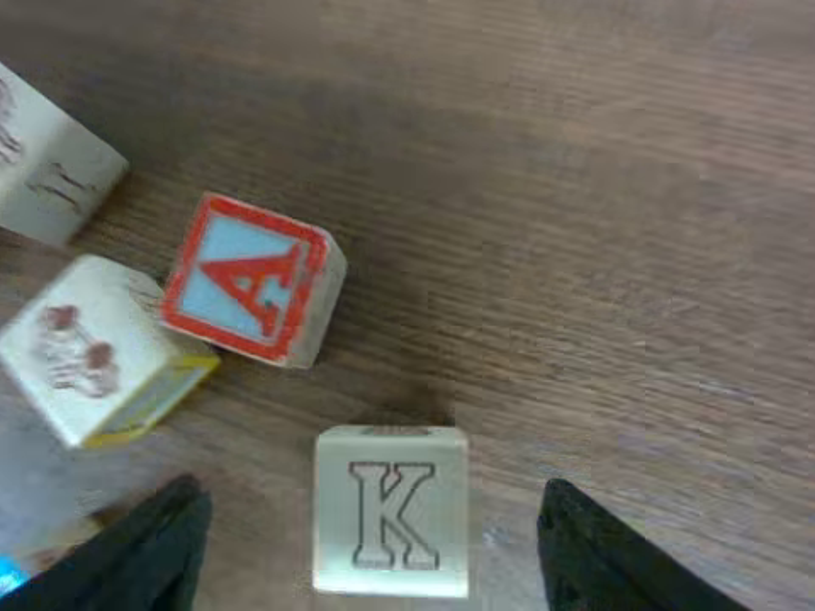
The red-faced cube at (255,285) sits 0.052 meters from the gripper's fingertips.
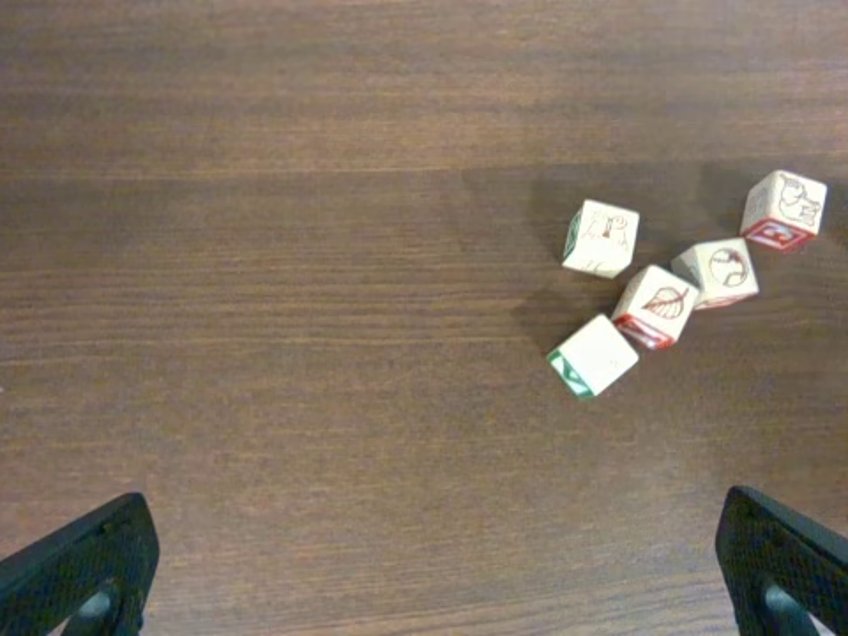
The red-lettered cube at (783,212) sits 0.300 meters from the gripper's fingertips.
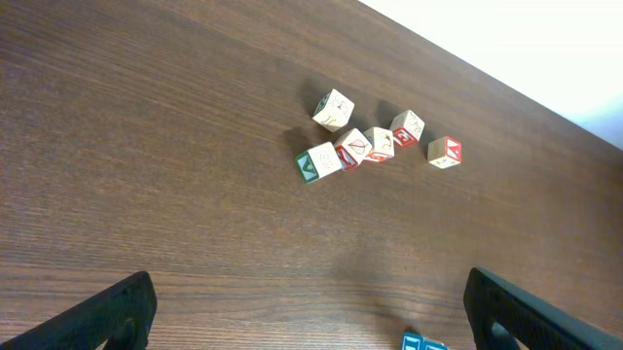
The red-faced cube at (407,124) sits 0.329 meters from the gripper's fingertips.
